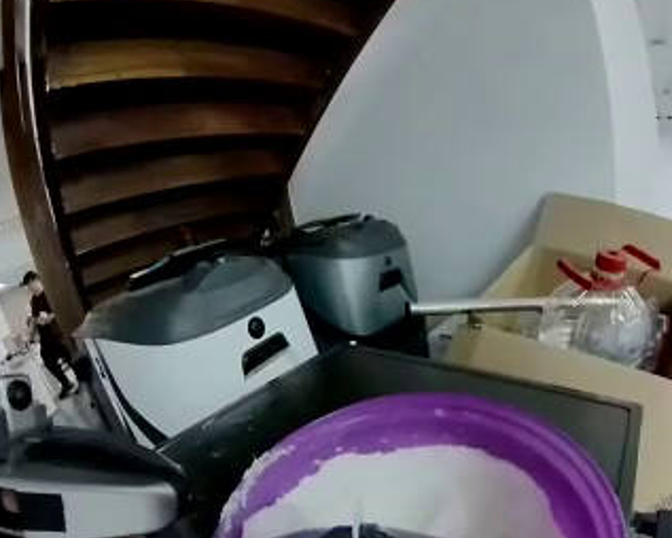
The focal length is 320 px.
The camera is separated from the plastic bottle at column 605, row 312 by 0.52 m.
The tub at column 605, row 513 lies at roughly 0.07 m from the camera.
Pixel column 198, row 162 sits 1.58 m from the camera.
From the lens, pixel column 579, row 200 is about 1.03 m away.
From the lens, pixel column 172, row 390 is about 0.61 m away.
The additional distance from the camera to pixel column 620, row 212, beyond pixel column 124, row 303, is 0.24 m.
Of the pair pixel column 556, row 248 and pixel column 107, row 210, the one farther out is pixel column 107, row 210.
